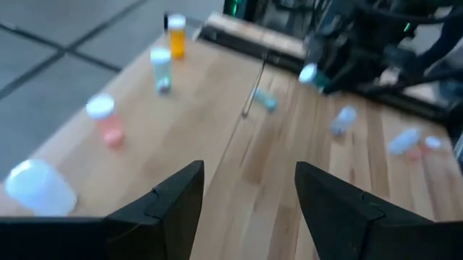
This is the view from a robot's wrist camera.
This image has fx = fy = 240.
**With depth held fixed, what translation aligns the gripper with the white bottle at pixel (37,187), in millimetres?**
You'd go 167 mm to the left and 50 mm down.

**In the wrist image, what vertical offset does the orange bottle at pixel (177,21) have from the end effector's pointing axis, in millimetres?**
A correction of 93 mm up.

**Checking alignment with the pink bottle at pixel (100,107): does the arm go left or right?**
My answer: left.

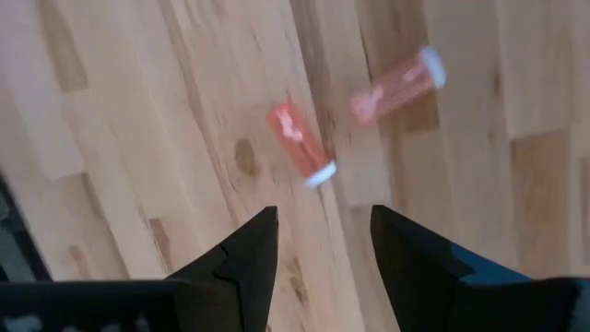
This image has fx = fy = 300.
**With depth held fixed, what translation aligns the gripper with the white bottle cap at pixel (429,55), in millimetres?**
You'd go 78 mm to the right and 55 mm up.

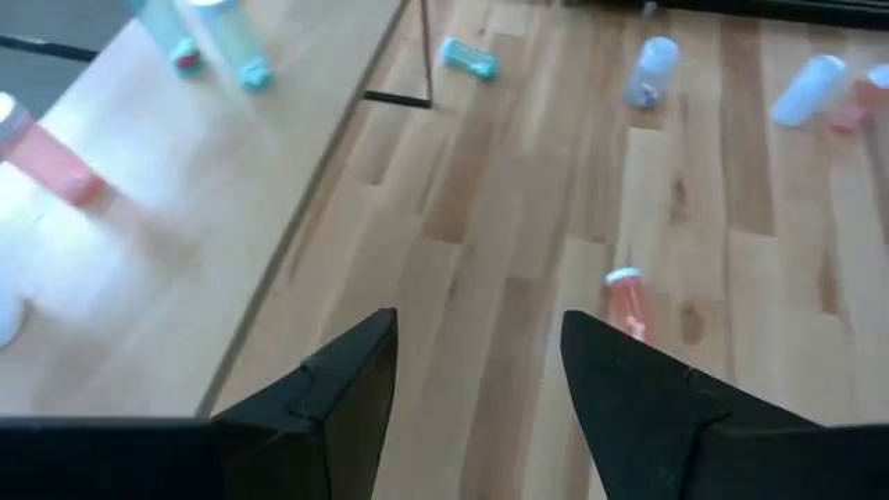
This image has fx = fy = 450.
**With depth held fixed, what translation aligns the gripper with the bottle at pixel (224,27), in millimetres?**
You'd go 139 mm to the left and 90 mm up.

